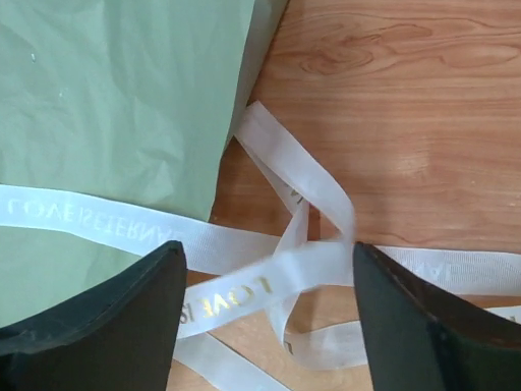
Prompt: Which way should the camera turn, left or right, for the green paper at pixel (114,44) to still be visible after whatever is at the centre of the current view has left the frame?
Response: left

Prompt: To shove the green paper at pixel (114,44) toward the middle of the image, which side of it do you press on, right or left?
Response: left

